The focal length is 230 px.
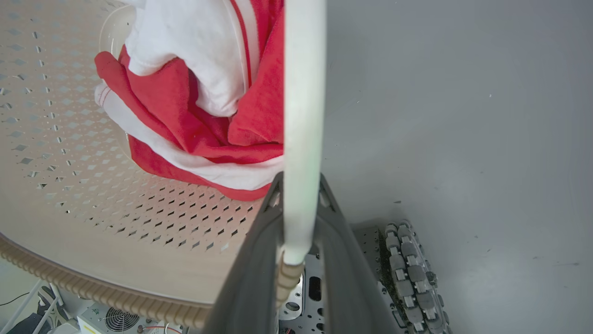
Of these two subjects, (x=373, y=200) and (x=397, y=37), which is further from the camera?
(x=373, y=200)

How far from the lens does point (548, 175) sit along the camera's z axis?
1.127 feet

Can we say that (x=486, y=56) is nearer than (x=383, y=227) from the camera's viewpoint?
Yes

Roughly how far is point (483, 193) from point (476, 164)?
0.179 ft

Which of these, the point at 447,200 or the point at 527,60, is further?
the point at 447,200

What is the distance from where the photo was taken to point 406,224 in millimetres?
392

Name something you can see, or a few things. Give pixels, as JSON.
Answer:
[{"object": "garment", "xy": [194, 93]}]

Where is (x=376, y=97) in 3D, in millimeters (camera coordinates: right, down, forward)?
(139, -113, 387)

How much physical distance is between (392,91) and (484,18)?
0.153m

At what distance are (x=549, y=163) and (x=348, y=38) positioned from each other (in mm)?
373

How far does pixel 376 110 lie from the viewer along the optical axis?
1.288ft

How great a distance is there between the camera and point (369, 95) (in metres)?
0.389

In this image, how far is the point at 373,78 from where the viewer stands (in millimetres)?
380

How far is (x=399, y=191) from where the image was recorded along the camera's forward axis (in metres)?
0.424

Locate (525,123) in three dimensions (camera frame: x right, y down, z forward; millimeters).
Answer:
(349, -62, 333)

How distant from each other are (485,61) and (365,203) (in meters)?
0.295

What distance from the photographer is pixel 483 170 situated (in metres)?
0.370

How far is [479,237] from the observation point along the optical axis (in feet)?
1.328
